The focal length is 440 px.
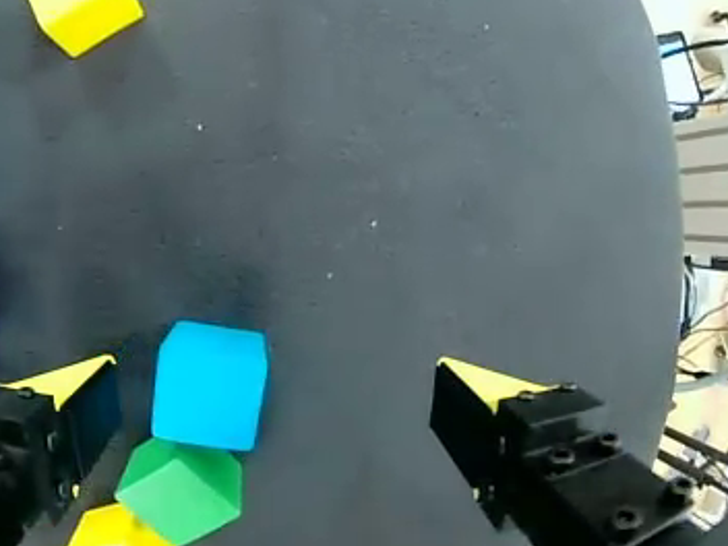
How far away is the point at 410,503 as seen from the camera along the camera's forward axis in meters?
0.171

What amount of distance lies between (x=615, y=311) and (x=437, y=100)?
132mm

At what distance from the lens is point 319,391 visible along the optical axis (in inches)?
5.99

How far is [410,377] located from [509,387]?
0.068 metres

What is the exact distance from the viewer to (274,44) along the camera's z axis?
0.431 ft

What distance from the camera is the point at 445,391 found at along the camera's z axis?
11.0 centimetres

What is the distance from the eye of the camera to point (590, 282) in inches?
7.08

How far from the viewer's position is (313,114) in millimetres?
138

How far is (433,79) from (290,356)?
11.2cm

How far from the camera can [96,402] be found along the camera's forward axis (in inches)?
3.43

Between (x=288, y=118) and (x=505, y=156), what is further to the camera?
(x=505, y=156)

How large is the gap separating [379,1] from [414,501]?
202mm

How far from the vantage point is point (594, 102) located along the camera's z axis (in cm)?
17.0

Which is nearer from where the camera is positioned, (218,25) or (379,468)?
(218,25)

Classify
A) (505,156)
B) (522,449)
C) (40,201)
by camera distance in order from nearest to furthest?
(522,449) → (40,201) → (505,156)

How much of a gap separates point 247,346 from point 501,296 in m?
0.098

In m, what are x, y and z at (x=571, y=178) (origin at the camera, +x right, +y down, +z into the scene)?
(0.091, -0.036, 0.170)

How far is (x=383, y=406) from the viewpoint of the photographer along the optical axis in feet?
0.524

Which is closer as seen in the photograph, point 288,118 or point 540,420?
point 540,420

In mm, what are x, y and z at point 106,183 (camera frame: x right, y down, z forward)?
(-84, -28, 123)

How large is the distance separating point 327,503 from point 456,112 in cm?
15.9

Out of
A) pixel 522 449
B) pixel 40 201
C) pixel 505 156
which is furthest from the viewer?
pixel 505 156

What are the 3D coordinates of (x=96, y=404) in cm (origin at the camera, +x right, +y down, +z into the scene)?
(-6.2, 3.4, 8.7)
